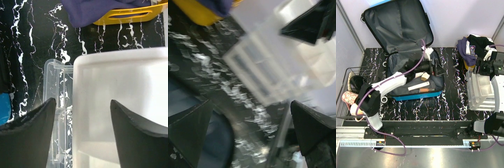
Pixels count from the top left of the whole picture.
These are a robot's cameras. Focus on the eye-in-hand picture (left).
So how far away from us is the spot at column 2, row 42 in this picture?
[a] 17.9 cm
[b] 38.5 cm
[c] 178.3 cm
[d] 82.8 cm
b
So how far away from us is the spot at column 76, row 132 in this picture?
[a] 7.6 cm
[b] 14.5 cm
b
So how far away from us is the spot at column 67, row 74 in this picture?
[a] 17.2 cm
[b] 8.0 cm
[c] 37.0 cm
c
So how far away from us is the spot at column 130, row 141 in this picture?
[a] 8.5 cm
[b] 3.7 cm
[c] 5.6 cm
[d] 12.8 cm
a
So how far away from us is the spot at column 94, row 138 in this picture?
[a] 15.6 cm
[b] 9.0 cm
a
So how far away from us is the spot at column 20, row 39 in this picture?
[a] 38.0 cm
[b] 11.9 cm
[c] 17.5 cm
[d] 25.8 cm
a
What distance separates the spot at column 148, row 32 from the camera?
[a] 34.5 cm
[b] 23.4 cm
a
